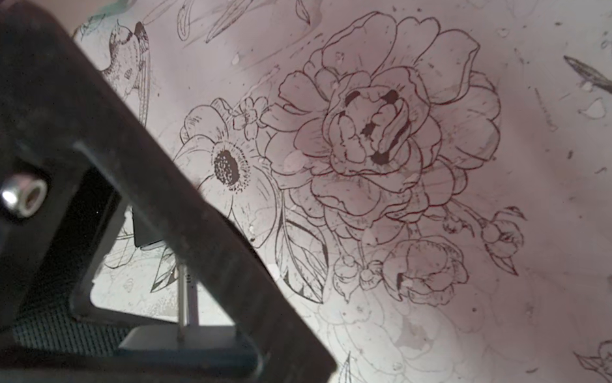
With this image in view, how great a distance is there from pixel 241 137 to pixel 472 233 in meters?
0.128

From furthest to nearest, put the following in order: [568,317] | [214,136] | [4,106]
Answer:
[214,136]
[568,317]
[4,106]

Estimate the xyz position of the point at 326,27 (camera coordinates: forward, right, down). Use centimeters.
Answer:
(25.6, 0.8, -8.2)

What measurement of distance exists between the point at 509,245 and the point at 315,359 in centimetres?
13.6

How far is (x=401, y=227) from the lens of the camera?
8.19 inches

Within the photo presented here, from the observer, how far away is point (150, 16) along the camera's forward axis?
319 millimetres

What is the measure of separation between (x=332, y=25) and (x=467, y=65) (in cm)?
7.3

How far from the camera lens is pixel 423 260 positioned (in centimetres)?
20.0

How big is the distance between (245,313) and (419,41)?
0.190 metres

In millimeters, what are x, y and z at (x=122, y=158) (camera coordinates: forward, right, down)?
(65, -29, -5)

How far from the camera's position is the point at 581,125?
196 millimetres

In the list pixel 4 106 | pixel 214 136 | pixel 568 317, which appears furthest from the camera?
pixel 214 136

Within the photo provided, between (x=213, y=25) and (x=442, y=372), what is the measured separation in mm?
229

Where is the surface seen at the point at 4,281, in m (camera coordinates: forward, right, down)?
(0.061, -0.048, 0.013)

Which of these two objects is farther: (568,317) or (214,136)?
(214,136)

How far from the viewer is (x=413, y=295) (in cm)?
19.7

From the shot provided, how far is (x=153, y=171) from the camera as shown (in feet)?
0.220

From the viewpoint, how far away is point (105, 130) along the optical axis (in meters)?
0.064

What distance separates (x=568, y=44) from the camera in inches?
8.18

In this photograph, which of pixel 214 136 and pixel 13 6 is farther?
pixel 214 136

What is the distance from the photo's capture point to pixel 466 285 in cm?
19.1

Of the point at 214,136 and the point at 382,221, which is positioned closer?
the point at 382,221

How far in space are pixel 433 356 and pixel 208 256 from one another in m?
0.143
